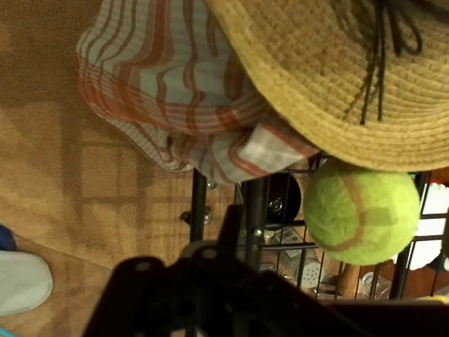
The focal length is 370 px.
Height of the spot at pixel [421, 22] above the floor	14 inches
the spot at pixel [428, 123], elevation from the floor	13 inches
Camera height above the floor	20 inches
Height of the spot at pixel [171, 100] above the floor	11 inches
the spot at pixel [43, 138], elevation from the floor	0 inches
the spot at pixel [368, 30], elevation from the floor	14 inches
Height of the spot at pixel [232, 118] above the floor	13 inches
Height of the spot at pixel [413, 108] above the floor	14 inches
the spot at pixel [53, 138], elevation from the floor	0 inches
